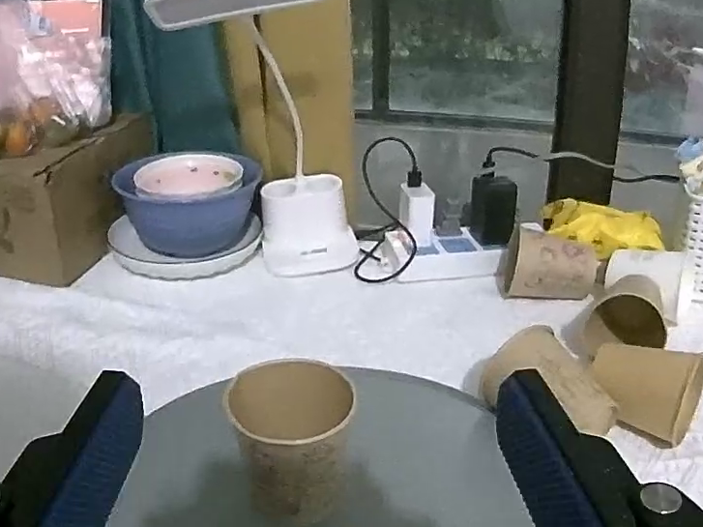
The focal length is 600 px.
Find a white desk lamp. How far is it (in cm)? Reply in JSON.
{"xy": [307, 237], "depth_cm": 68.3}
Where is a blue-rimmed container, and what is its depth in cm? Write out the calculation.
Position in the image: (173, 224)
Endpoints: (124, 206), (251, 206)
Size in pixels = 251 - 124 = 127 px
Physical size ~ 13.6 cm
Distance from the camera = focal length * physical size / size in pixels = 600 * 13.6 / 127 = 64.3 cm
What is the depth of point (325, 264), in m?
0.648
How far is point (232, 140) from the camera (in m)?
0.719
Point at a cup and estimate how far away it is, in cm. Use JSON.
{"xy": [291, 412], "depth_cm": 34.6}
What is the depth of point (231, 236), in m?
0.650
